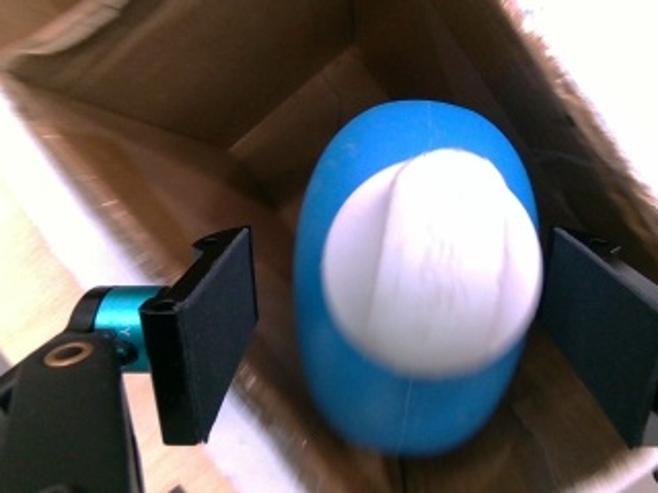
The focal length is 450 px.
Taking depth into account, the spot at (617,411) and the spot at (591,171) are 2 inches apart.
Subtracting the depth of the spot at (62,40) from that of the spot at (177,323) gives -1 inch.
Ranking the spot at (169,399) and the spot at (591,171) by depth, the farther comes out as the spot at (591,171).
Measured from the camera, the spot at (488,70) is 4 inches away.
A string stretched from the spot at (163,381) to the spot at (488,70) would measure 4 inches.
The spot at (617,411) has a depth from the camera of 3 inches.
